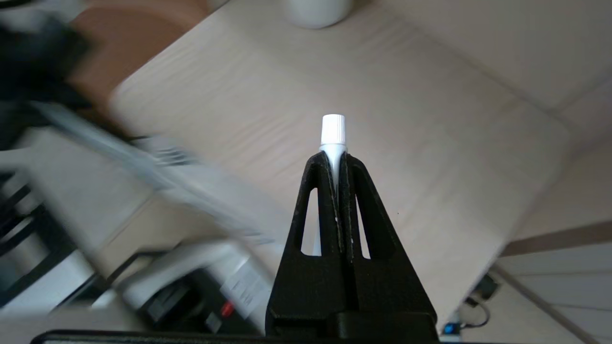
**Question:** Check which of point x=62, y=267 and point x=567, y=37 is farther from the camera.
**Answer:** Point x=62, y=267

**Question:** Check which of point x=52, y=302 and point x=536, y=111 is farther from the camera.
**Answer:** Point x=52, y=302

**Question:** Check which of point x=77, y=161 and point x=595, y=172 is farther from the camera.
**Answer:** Point x=77, y=161

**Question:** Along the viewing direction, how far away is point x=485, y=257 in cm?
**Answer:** Approx. 30.6 cm

